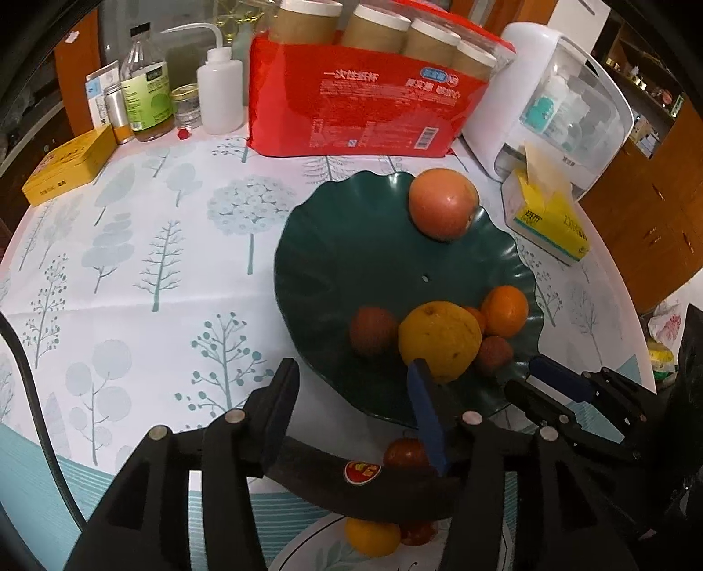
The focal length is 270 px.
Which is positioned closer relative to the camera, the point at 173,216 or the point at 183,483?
the point at 183,483

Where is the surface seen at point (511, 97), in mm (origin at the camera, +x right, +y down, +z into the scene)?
(223, -276, 243)

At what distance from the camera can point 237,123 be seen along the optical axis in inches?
11.86

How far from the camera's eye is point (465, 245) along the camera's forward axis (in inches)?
10.32

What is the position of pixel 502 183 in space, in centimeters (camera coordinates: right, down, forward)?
(24.8, -18.5, 35.9)

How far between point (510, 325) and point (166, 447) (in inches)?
8.77

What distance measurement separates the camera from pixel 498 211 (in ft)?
1.05

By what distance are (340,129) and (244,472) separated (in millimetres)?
313

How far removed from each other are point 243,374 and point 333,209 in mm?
159

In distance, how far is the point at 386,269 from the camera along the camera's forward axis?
8.92 inches

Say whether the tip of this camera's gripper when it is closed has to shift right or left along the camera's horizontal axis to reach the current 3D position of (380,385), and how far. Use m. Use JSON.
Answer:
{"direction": "right", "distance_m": 0.021}

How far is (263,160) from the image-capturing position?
0.28m

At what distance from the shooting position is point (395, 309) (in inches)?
8.25

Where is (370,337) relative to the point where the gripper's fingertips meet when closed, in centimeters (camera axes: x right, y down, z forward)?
(1.3, -1.0, 3.6)

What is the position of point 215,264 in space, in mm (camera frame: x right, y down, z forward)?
(-112, -27, 204)

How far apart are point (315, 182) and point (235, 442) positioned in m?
0.27

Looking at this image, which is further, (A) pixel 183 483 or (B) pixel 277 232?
(B) pixel 277 232

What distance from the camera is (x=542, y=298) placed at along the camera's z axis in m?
0.26

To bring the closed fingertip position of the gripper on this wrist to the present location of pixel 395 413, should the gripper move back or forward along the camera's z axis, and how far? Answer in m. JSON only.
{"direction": "forward", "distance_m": 0.023}

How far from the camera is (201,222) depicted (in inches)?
8.71

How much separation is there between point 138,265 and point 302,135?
0.708ft

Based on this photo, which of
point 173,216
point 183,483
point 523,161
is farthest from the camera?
point 523,161

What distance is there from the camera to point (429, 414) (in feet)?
0.28

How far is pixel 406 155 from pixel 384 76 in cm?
13.9

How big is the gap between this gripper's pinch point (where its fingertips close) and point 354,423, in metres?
0.06

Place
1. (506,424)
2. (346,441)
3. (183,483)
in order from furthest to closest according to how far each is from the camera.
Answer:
(506,424)
(346,441)
(183,483)
